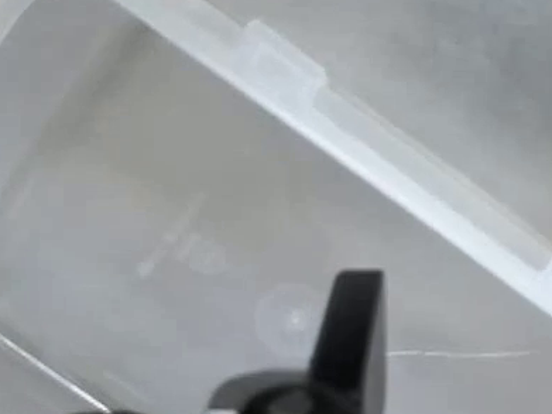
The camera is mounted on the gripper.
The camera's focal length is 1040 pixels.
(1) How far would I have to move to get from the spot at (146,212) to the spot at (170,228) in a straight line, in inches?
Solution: They're about 0.3 in apart.
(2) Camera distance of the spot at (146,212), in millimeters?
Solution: Depth: 291 mm.
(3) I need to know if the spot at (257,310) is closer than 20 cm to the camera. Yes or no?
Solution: No
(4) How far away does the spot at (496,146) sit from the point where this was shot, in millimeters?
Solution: The spot at (496,146) sits about 271 mm away.
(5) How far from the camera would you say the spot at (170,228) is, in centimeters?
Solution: It's 29.2 cm away.
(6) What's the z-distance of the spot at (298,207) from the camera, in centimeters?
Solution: 28.4 cm, roughly.
